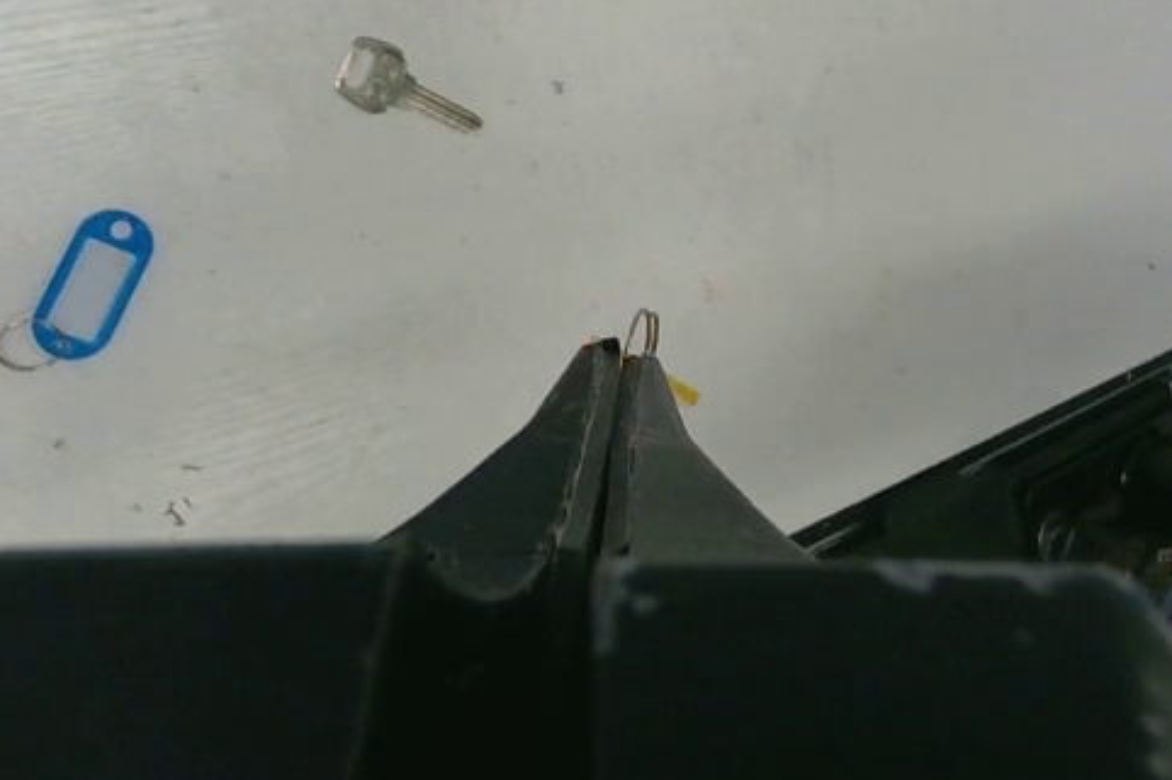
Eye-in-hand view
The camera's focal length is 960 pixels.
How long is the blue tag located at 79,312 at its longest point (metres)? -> 0.049
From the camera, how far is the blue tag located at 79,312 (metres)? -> 0.295
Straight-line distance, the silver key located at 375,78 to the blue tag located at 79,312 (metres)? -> 0.120
